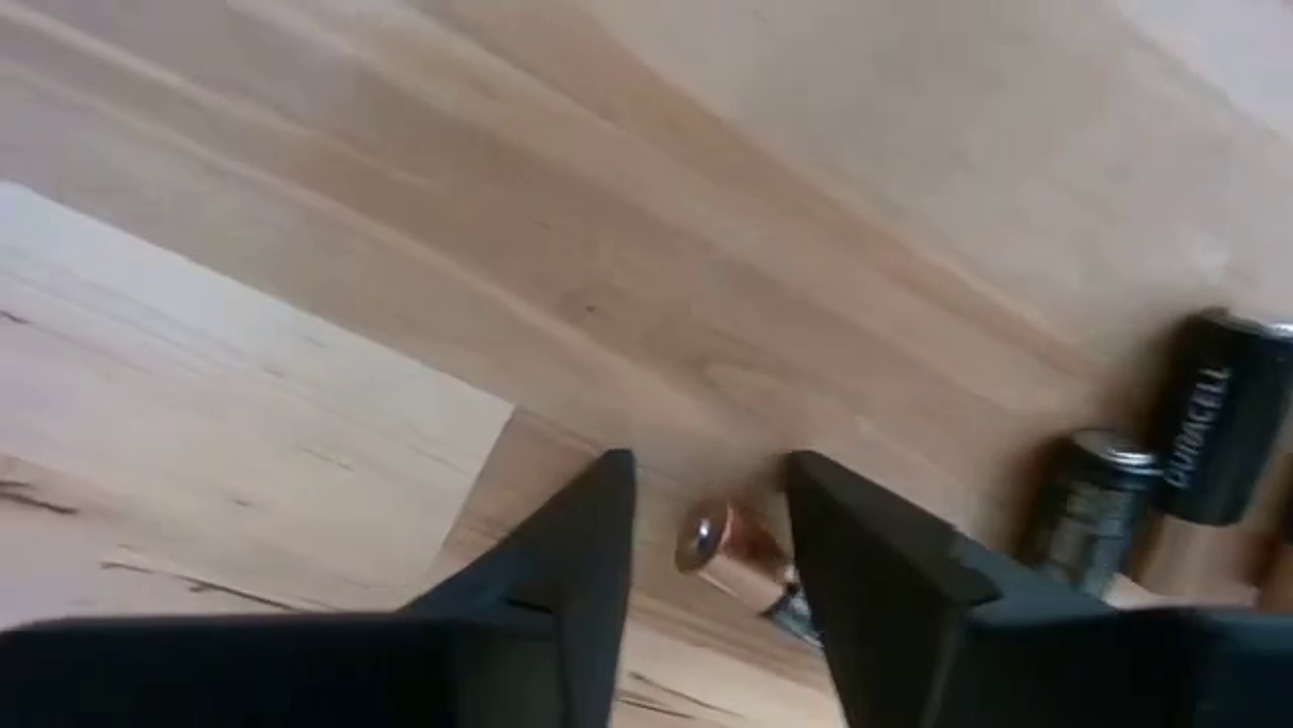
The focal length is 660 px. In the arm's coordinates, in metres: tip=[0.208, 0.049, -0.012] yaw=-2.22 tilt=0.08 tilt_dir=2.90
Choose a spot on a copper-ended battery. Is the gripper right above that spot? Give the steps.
Copper-ended battery: pixel (732, 555)
Spot straight below the gripper: (717, 474)
Gap right in the image ≈ 0.003 m
Gap up in the image ≈ -0.012 m
Image right, in the arm's axes = (cos(yaw), sin(yaw)) = (cos(-2.22), sin(-2.22)) = (-0.605, -0.797)
Image up, in the arm's axes = (-sin(yaw), cos(yaw)) = (0.797, -0.605)
Move = gap right · image right + gap up · image up = 0.003 · (-0.605, -0.797) + (-0.012) · (0.797, -0.605) = (-0.011, 0.005) m
Target = tip + move = (0.208, 0.049) + (-0.011, 0.005) = (0.197, 0.054) m
Length of the move = √((-0.011)² + 0.005²) = 0.012 m
Lined up (within 0.02 m)? 0.012 < 0.02, so yes
